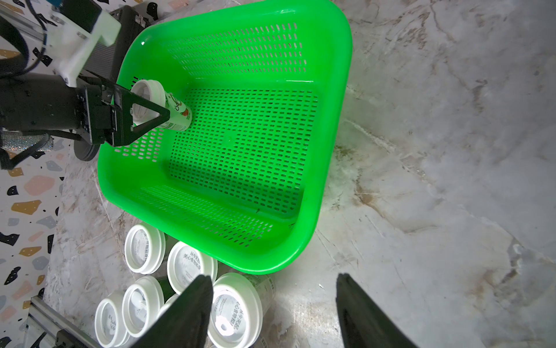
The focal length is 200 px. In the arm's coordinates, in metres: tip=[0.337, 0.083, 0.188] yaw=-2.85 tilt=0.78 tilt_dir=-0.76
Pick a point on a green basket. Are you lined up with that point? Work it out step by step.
Green basket: pixel (224, 183)
Where the gripper would land if lowered vertically: (333, 241)
Gap right in the picture: about -0.170 m
Gap up in the picture: about 0.078 m
Picture right, in the arm's axes = (cos(yaw), sin(yaw)) = (cos(-2.85), sin(-2.85)) = (-0.958, -0.287)
Picture up, in the arm's axes = (-sin(yaw), cos(yaw)) = (0.287, -0.958)
Move = gap right * picture right + gap up * picture up = -0.170 * (-0.958, -0.287) + 0.078 * (0.287, -0.958) = (0.185, -0.026) m
Goal = tip + move = (0.337, 0.083) + (0.185, -0.026) = (0.522, 0.057) m
Distance to move = sqrt(0.185^2 + (-0.026)^2) = 0.187 m
Lined up (within 0.02 m)? 0.187 >= 0.02, so no
